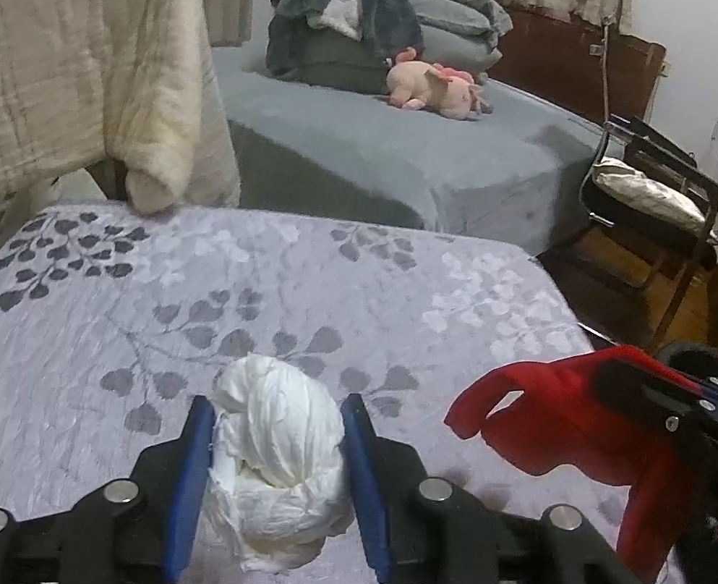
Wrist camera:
Operator: Find the depth of pixel column 218, row 419. In centimetres, please. Leave out the unit.
Robot: 10.7
Operator: Does the crumpled white tissue wad @ column 277, row 466 appear deeper in the image than pixel column 463, row 17? Answer yes or no.
Robot: no
Operator: What's the distance to the leaf-patterned bedspread @ column 204, row 292 from the camera position in centimetres? Leave out the unit.
Robot: 34.0
Operator: Give me the depth of pixel column 95, row 425. In centimetres, please. Leave out the unit.
Robot: 22.0
